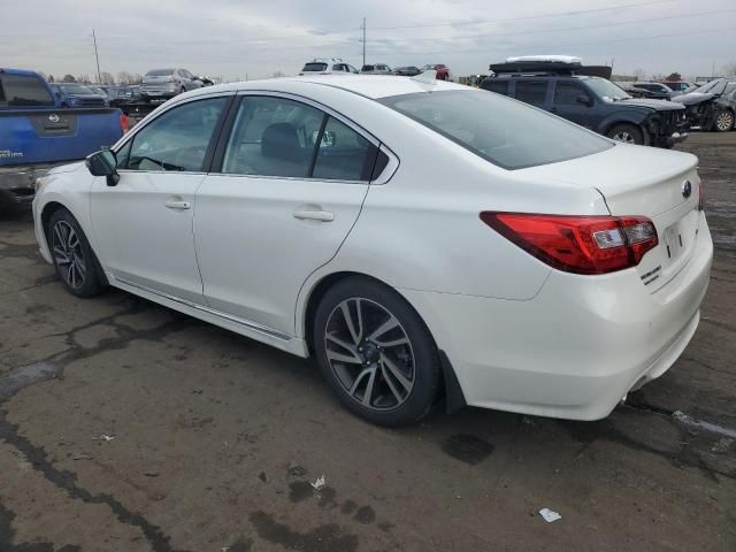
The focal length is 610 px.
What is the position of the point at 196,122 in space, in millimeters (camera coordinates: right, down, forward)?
(-1061, -948, 3795)

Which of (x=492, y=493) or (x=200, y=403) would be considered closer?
(x=492, y=493)

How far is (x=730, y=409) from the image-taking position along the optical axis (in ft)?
10.3

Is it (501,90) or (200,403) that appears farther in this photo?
(501,90)

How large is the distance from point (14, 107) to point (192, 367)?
7687 mm

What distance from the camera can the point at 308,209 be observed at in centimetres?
300

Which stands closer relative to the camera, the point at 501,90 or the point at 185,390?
the point at 185,390

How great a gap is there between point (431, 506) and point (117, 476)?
1401 millimetres

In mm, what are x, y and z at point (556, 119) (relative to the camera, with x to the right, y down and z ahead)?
(1123, -938, 3672)

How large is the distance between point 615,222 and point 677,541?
1210mm

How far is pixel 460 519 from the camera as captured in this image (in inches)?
96.0

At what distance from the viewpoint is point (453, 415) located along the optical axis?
3.18 meters

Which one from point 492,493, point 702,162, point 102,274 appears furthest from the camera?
point 702,162

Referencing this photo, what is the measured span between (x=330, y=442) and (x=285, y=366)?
92cm

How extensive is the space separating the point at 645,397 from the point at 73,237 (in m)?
4.21

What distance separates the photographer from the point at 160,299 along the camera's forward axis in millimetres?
4145

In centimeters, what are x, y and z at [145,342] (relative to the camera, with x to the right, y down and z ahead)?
(-151, 45, 417)

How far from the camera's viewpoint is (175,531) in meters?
2.42

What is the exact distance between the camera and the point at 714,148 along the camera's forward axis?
15039mm

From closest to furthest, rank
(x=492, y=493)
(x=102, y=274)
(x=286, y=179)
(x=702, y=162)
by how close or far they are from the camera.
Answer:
(x=492, y=493) < (x=286, y=179) < (x=102, y=274) < (x=702, y=162)

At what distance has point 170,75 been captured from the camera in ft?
95.9

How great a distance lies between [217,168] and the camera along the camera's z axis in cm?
355

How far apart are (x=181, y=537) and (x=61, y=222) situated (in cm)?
334
